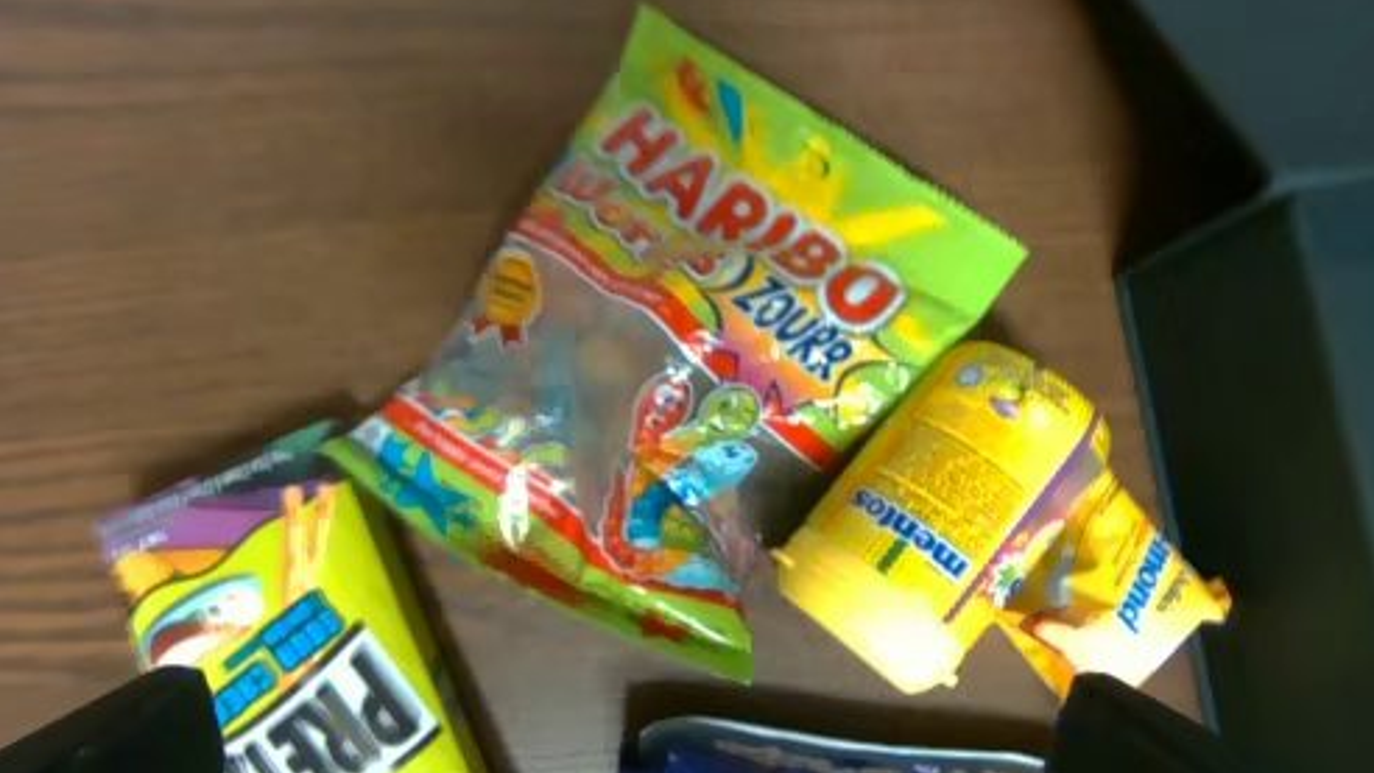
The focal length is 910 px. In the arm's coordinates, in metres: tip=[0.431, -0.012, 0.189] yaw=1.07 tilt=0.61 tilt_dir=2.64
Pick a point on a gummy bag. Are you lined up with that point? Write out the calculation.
Gummy bag: pixel (741, 274)
Going straight down, the gripper lands at: (623, 606)
Error right in the image ≈ 0.034 m
Error up in the image ≈ 0.096 m
Image right, in the arm's axes = (cos(yaw), sin(yaw)) = (cos(1.07), sin(1.07)) = (0.480, 0.877)
Image up, in the arm's axes = (-sin(yaw), cos(yaw)) = (-0.877, 0.480)
Move = error right · image right + error up · image up = 0.034 · (0.480, 0.877) + 0.096 · (-0.877, 0.480) = (-0.068, 0.076) m
Goal = tip + move = (0.431, -0.012) + (-0.068, 0.076) = (0.363, 0.064) m
Distance to move = √((-0.068)² + 0.076²) = 0.102 m
Lined up (within 0.02 m)? 0.102 ≥ 0.02, so no
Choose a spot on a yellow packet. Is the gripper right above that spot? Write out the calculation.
Yellow packet: pixel (1112, 601)
Going straight down, the gripper lands at: (623, 606)
Error right in the image ≈ 0.136 m
Error up in the image ≈ 0.003 m
Image right, in the arm's axes = (cos(yaw), sin(yaw)) = (cos(1.07), sin(1.07)) = (0.480, 0.877)
Image up, in the arm's axes = (-sin(yaw), cos(yaw)) = (-0.877, 0.480)
Move = error right · image right + error up · image up = 0.136 · (0.480, 0.877) + 0.003 · (-0.877, 0.480) = (0.063, 0.121) m
Goal = tip + move = (0.431, -0.012) + (0.063, 0.121) = (0.494, 0.109) m
Distance to move = √(0.063² + 0.121²) = 0.136 m
Lined up (within 0.02 m)? 0.136 ≥ 0.02, so no
